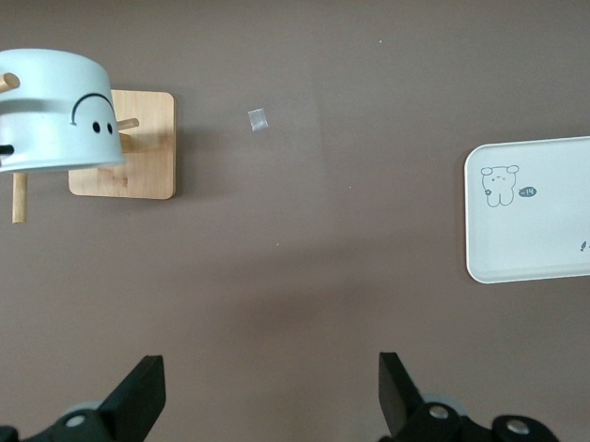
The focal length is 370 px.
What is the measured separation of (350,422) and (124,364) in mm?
393

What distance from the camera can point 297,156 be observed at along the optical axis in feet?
1.843

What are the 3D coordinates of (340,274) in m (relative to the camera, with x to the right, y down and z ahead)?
(0.073, 0.086, 0.583)

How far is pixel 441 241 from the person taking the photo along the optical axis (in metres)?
0.576

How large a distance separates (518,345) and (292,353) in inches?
14.76

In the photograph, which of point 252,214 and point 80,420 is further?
point 252,214

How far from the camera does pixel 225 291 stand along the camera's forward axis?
1.922 ft

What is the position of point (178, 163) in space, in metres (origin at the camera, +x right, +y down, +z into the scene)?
(-0.181, -0.088, 0.563)

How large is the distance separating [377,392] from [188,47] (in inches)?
24.63

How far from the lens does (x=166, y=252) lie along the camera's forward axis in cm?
57.9

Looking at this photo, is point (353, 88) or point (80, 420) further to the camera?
point (353, 88)

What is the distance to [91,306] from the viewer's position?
0.589 meters

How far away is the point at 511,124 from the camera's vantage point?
1.823ft

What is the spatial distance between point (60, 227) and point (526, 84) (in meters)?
0.756

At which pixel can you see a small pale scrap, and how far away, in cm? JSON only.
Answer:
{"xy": [257, 119], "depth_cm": 55.5}

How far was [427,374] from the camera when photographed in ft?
1.972

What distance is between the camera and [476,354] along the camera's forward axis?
1.960 ft

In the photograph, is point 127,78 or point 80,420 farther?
point 127,78
